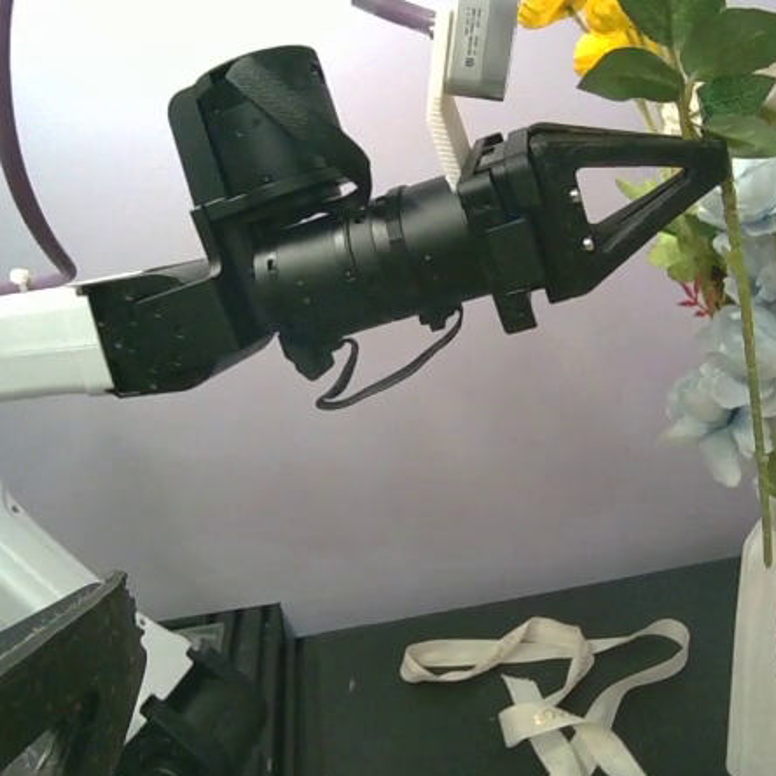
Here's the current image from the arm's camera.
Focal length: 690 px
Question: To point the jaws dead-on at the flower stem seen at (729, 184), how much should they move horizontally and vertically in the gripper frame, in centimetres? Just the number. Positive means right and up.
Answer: (11.5, 2.0)

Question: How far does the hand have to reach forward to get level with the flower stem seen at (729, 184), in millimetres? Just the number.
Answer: 225

